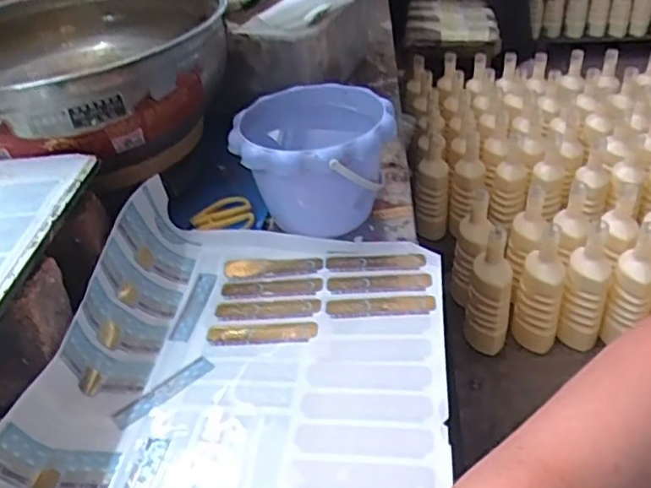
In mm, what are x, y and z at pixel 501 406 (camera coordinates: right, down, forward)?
(305, 281, 1065)

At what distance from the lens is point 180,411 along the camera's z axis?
0.457 m

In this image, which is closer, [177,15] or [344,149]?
[344,149]

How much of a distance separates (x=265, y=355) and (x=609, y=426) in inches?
10.92

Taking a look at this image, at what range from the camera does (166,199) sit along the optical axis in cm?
58.3

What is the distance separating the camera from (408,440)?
0.421 meters

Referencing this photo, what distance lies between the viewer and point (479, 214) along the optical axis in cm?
121.1

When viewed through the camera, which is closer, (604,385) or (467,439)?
(604,385)

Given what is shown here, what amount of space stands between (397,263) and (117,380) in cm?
26.2

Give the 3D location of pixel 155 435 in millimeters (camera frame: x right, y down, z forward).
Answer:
(-122, 138, 443)

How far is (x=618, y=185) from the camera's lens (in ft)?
4.410

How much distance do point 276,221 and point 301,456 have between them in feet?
0.876

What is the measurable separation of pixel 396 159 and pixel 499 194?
0.725 m

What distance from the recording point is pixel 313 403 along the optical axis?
453 millimetres

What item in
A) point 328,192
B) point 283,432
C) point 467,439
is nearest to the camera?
point 283,432

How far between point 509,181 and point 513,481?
1.163 meters

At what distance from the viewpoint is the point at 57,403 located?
45.1 cm

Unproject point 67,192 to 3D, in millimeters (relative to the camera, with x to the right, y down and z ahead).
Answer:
(-199, -40, 474)

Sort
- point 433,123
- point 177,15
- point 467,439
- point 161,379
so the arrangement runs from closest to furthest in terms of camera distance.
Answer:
1. point 161,379
2. point 177,15
3. point 467,439
4. point 433,123

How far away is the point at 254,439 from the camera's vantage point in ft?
1.410

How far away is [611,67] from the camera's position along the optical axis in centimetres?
169.4

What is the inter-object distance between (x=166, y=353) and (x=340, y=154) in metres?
0.221

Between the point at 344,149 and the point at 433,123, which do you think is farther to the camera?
the point at 433,123
